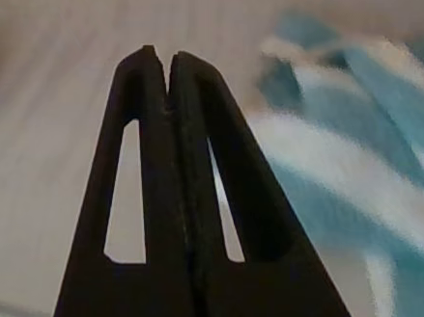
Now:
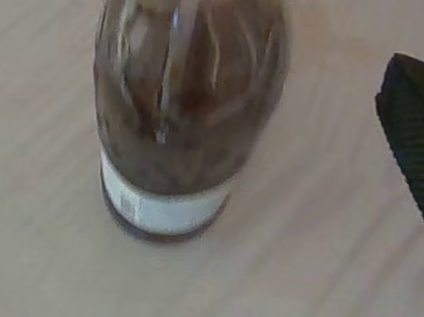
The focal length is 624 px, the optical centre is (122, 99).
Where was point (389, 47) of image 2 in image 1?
out of view
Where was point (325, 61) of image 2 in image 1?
out of view
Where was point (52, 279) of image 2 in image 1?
out of view
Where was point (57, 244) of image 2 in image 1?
out of view
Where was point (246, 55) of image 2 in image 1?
out of view
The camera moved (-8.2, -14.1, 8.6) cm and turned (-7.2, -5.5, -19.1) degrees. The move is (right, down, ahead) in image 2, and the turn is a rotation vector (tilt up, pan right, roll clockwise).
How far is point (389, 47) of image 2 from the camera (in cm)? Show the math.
Match in image 1: out of view, so can't triangulate
Depth by eye ≈ 37.1 cm
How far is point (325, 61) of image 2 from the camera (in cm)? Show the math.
Match in image 1: out of view, so can't triangulate
Depth by eye ≈ 36.7 cm
